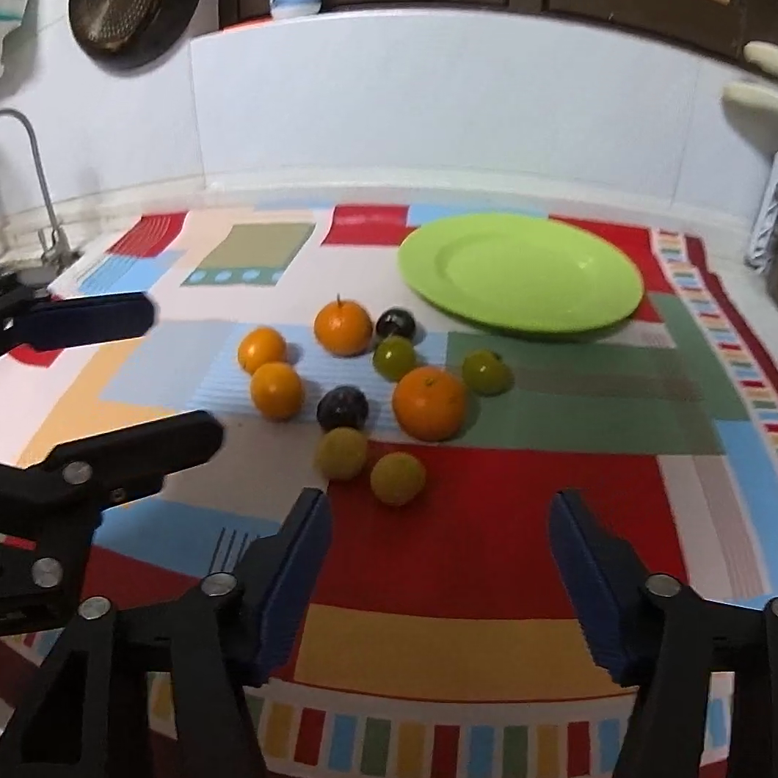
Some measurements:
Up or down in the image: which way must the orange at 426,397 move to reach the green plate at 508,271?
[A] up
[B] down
[A]
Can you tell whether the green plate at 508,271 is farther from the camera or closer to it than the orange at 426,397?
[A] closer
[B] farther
[B]
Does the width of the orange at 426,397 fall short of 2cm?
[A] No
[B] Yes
[A]
